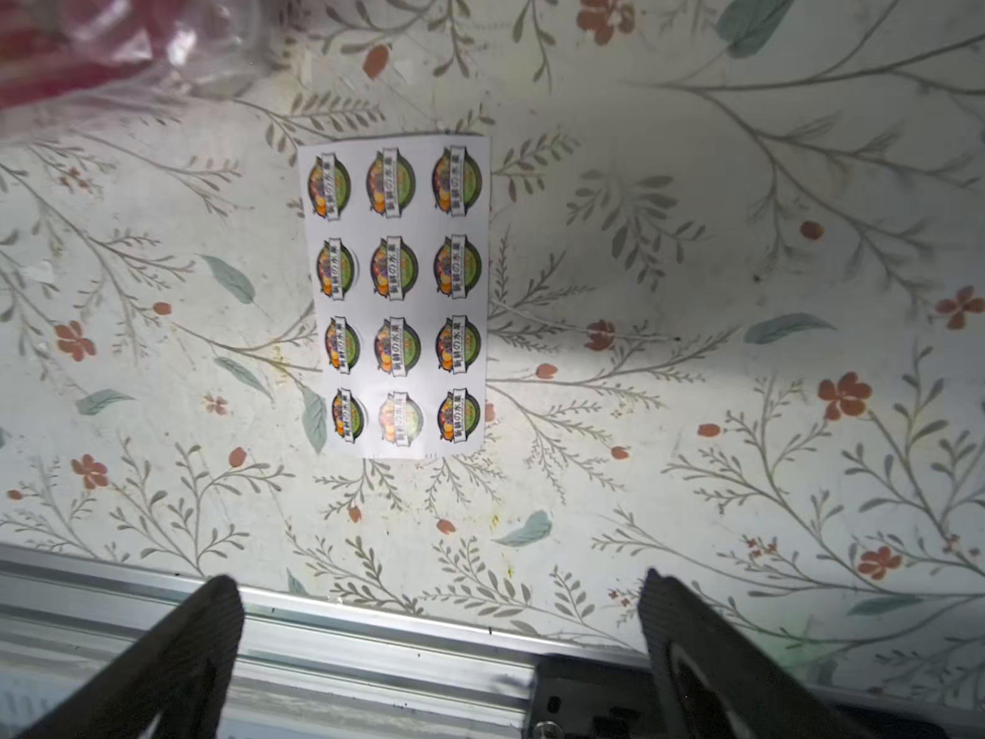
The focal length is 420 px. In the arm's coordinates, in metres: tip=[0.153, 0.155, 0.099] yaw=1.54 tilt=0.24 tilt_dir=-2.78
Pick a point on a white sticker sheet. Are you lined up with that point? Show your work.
White sticker sheet: at (398, 296)
Where the gripper would land: (471, 433)
Error right in the picture ~ -0.032 m
Error up in the picture ~ 0.055 m
Picture right, in the arm's axes = (cos(yaw), sin(yaw)) = (cos(1.54), sin(1.54)) = (0.031, 1.000)
Picture up, in the arm's axes = (-sin(yaw), cos(yaw)) = (-1.000, 0.031)
Move = error right * picture right + error up * picture up = -0.032 * (0.031, 1.000) + 0.055 * (-1.000, 0.031) = (-0.056, -0.030) m
Goal = tip + move = (0.153, 0.155) + (-0.056, -0.030) = (0.097, 0.125) m
Distance to move = sqrt((-0.056)**2 + (-0.030)**2) = 0.064 m
Lined up (within 0.02 m)? 0.064 >= 0.02, so no
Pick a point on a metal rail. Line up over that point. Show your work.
Metal rail: at (323, 629)
Where the gripper would land: (471, 433)
Error right in the picture ~ -0.078 m
Error up in the picture ~ -0.110 m
Picture right, in the arm's axes = (cos(yaw), sin(yaw)) = (cos(1.54), sin(1.54)) = (0.031, 1.000)
Picture up, in the arm's axes = (-sin(yaw), cos(yaw)) = (-1.000, 0.031)
Move = error right * picture right + error up * picture up = -0.078 * (0.031, 1.000) + (-0.110) * (-1.000, 0.031) = (0.108, -0.081) m
Goal = tip + move = (0.153, 0.155) + (0.108, -0.081) = (0.261, 0.074) m
Distance to move = sqrt(0.108**2 + (-0.081)**2) = 0.135 m
Already lined up (within 0.02 m)? 0.135 >= 0.02, so no
